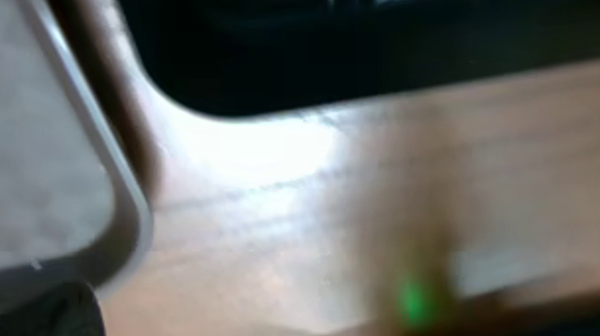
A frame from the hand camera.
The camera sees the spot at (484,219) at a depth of 11 inches.
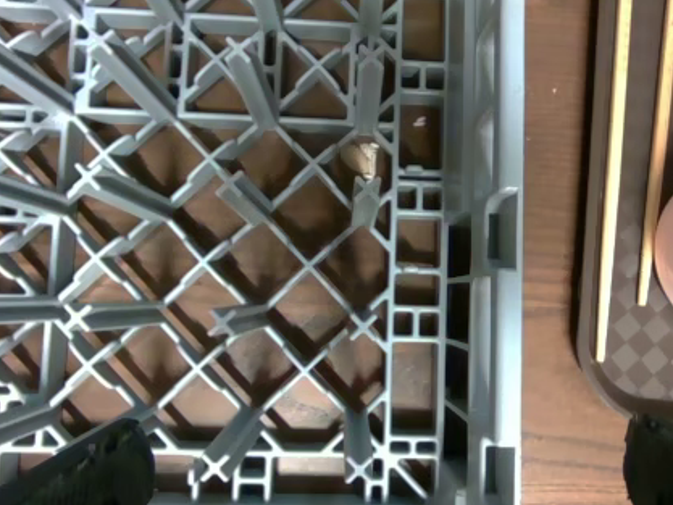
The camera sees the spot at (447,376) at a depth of 11 inches.
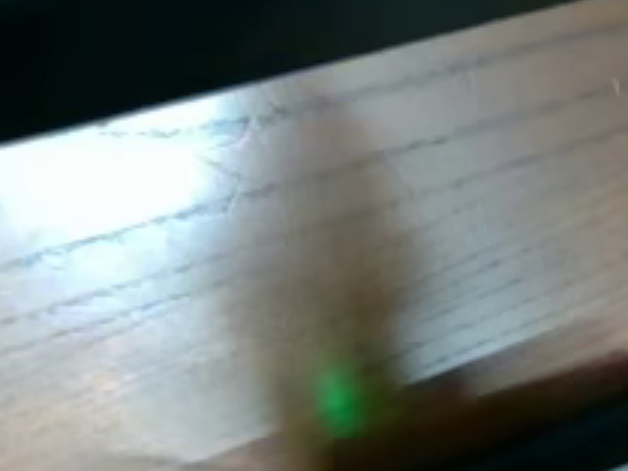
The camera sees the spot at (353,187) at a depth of 10 inches.
